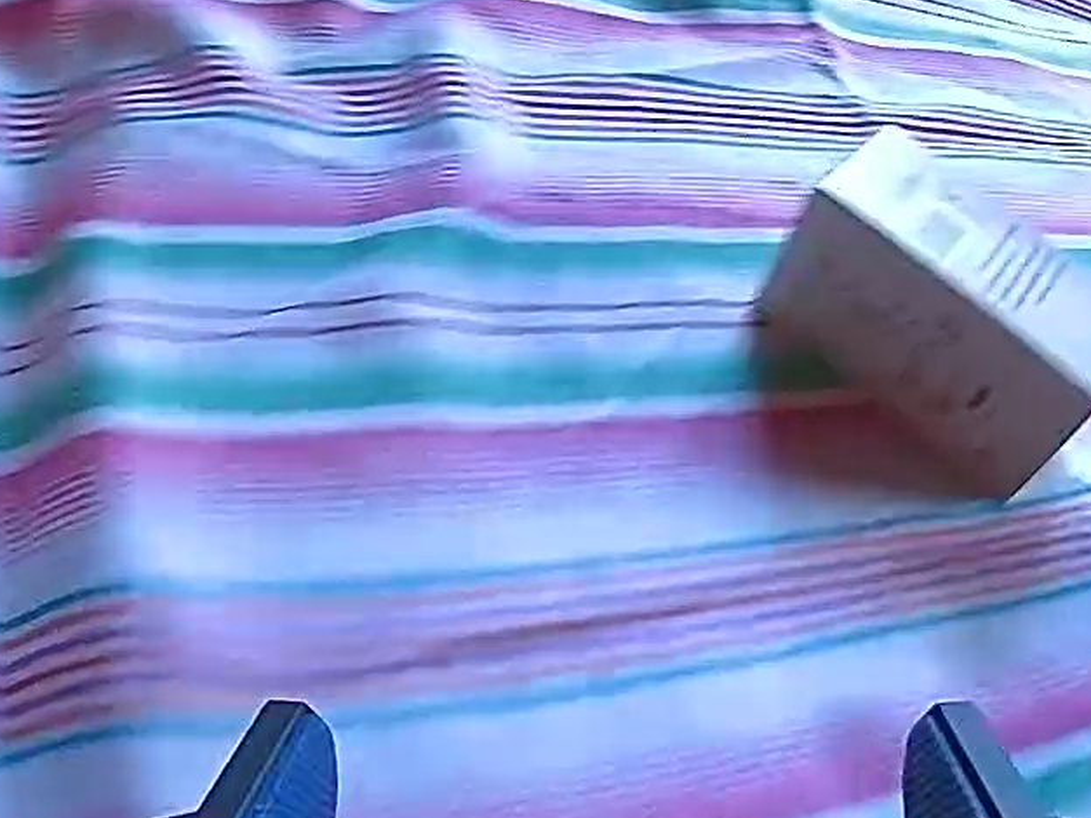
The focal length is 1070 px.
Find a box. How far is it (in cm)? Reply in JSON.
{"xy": [947, 310], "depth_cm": 27.4}
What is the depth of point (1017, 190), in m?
0.397
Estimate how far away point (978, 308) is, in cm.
26.7
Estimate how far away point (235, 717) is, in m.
0.196
